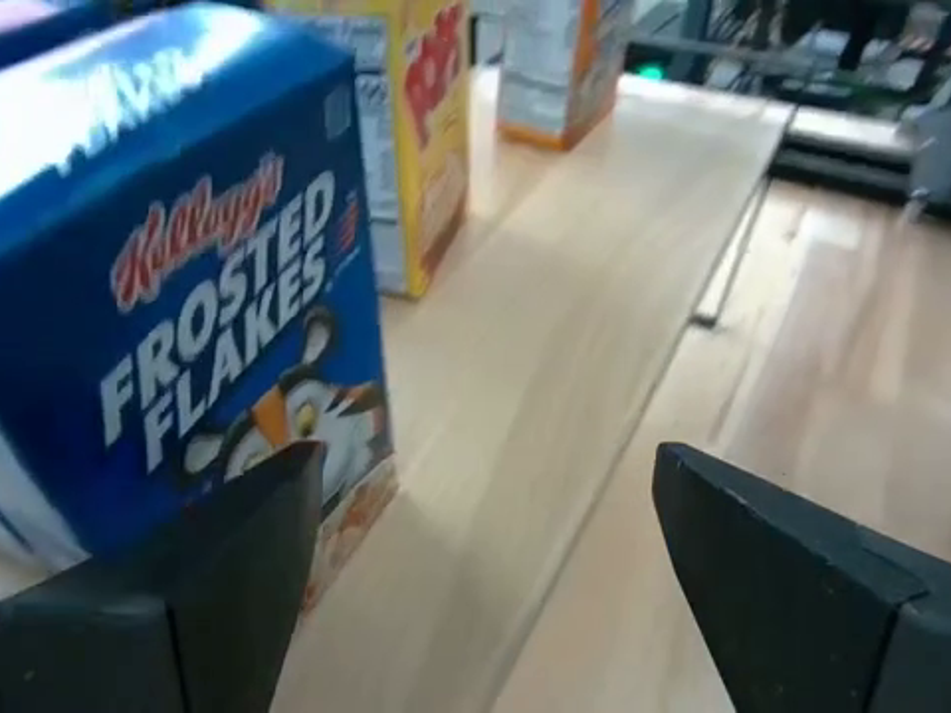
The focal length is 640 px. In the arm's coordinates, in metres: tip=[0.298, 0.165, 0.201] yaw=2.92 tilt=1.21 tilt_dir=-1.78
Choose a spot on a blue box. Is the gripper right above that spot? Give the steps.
Blue box: at (88, 288)
Where the gripper would land: (491, 648)
Offset right in the picture ≈ -0.050 m
Offset up in the picture ≈ -0.009 m (measured parallel to the ground, though from here the point appears above the landing spot)
Picture right, in the arm's axes = (cos(yaw), sin(yaw)) = (cos(2.92), sin(2.92)) = (-0.976, 0.220)
Picture up, in the arm's axes = (-sin(yaw), cos(yaw)) = (-0.220, -0.976)
Move = offset right × picture right + offset up × picture up = -0.050 × (-0.976, 0.220) + (-0.009) × (-0.220, -0.976) = (0.051, -0.002) m
New position = tip + move = (0.298, 0.165) + (0.051, -0.002) = (0.349, 0.163) m
Distance to move = √(0.051² + (-0.002)²) = 0.051 m
Lined up (within 0.02 m)? 0.051 ≥ 0.02, so no
